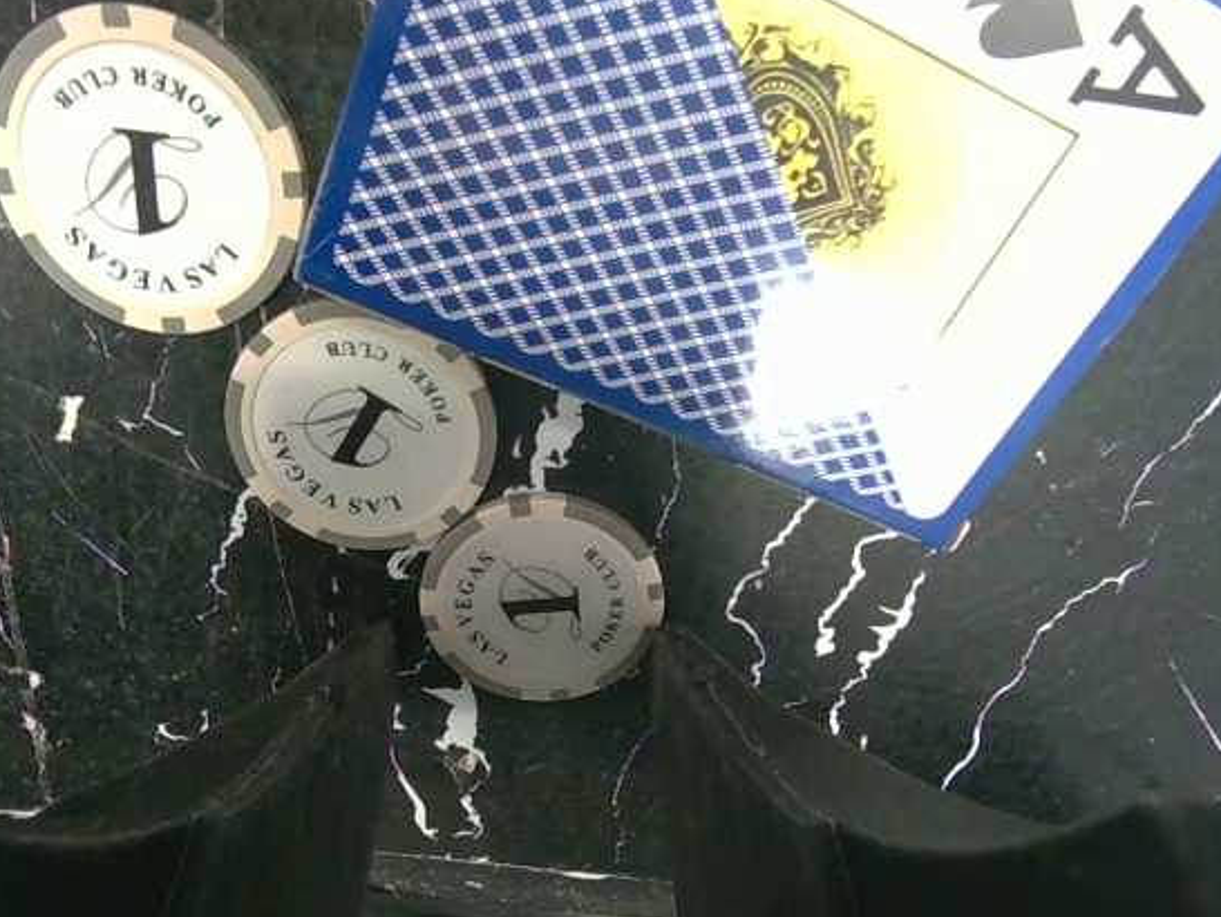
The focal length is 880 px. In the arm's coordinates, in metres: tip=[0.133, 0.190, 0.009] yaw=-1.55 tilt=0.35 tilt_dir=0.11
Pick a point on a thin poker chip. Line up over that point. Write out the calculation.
Thin poker chip: pixel (148, 164)
Spot straight below the gripper: (520, 648)
Offset right in the image ~ -0.047 m
Offset up in the image ~ 0.077 m
Image right, in the arm's axes = (cos(yaw), sin(yaw)) = (cos(-1.55), sin(-1.55)) = (0.021, -1.000)
Image up, in the arm's axes = (-sin(yaw), cos(yaw)) = (1.000, 0.021)
Move = offset right * image right + offset up * image up = -0.047 * (0.021, -1.000) + 0.077 * (1.000, 0.021) = (0.076, 0.049) m
Target = tip + move = (0.133, 0.190) + (0.076, 0.049) = (0.209, 0.239) m
Length of the move = sqrt(0.076**2 + 0.049**2) = 0.090 m
Already lined up (within 0.02 m)? 0.090 >= 0.02, so no
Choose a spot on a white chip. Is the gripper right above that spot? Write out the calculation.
White chip: pixel (361, 428)
Spot straight below the gripper: (520, 648)
Offset right in the image ~ -0.023 m
Offset up in the image ~ 0.040 m
Image right, in the arm's axes = (cos(yaw), sin(yaw)) = (cos(-1.55), sin(-1.55)) = (0.021, -1.000)
Image up, in the arm's axes = (-sin(yaw), cos(yaw)) = (1.000, 0.021)
Move = offset right * image right + offset up * image up = -0.023 * (0.021, -1.000) + 0.040 * (1.000, 0.021) = (0.040, 0.024) m
Target = tip + move = (0.133, 0.190) + (0.040, 0.024) = (0.173, 0.214) m
Length of the move = sqrt(0.040**2 + 0.024**2) = 0.047 m
Lined up (within 0.02 m)? 0.047 >= 0.02, so no
